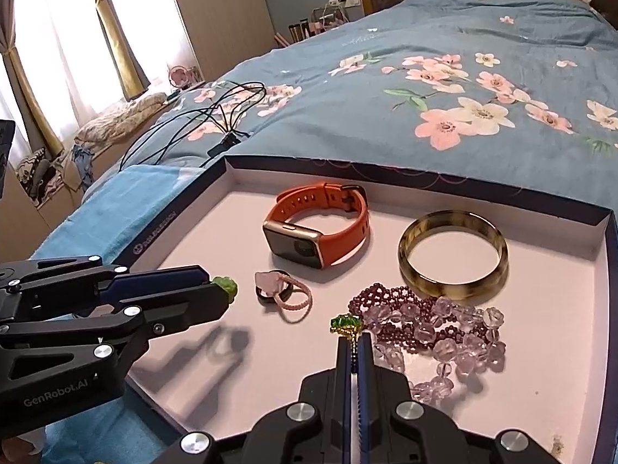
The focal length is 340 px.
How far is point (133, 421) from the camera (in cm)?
14.9
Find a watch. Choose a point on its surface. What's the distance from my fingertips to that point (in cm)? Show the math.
Where the fingertips would meet: pixel (353, 356), depth ≈ 12.9 cm
Watch: pixel (307, 246), depth ≈ 18.8 cm
Forward = object depth − fingertip depth = 18.8 − 12.9 = 5.9 cm
Right of the fingertips ≈ -2.5 cm
Down from the fingertips ≈ -4.6 cm
Straight-line distance = √(forward² + right² + down²) = √(5.9² + (-2.5)² + (-4.6)²) = 7.9 cm
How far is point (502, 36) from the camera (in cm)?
84.4
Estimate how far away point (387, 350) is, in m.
0.152
